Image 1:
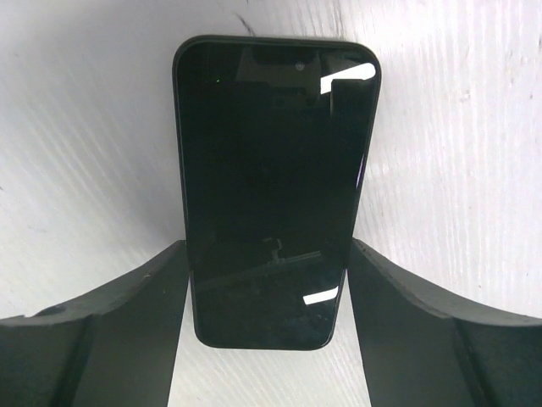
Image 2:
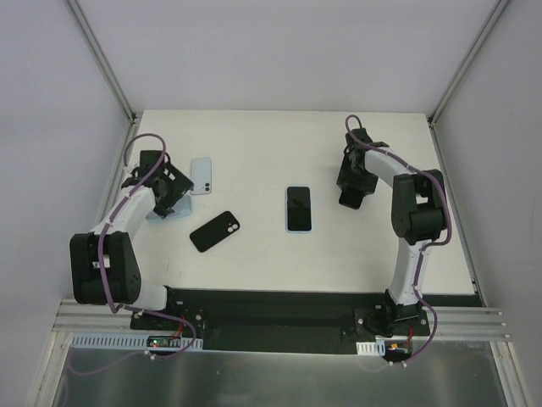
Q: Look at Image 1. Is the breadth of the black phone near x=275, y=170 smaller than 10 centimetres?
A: yes
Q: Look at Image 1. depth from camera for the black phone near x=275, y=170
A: 12.8 centimetres
